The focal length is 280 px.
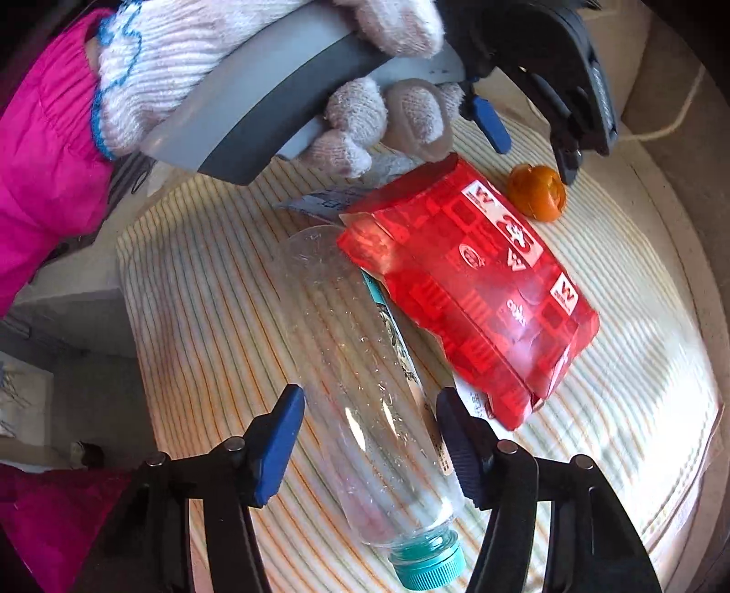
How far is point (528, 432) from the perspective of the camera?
130 mm

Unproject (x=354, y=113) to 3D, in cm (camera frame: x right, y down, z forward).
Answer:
(-0.4, -6.3, 7.1)

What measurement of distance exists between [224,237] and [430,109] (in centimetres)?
19.0

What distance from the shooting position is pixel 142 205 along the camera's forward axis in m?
0.26

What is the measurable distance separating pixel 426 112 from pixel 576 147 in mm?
106

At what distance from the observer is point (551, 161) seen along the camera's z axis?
21.3cm

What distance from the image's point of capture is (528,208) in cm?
18.3

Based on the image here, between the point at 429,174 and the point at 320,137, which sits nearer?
the point at 320,137

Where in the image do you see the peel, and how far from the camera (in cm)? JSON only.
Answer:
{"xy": [537, 193], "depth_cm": 16.9}

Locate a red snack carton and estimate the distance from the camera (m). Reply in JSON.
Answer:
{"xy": [470, 297], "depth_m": 0.118}

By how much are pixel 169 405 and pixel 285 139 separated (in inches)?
7.63

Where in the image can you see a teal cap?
(431, 564)

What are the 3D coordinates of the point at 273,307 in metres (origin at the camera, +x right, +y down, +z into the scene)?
(-0.062, -0.006, 0.178)

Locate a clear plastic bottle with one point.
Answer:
(361, 388)

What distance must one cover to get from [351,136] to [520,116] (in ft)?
1.00

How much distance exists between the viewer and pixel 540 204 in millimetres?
172

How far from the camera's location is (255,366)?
0.532 ft

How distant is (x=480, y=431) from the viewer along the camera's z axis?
83mm

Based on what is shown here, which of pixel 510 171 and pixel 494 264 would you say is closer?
pixel 494 264

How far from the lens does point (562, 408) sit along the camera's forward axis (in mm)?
132
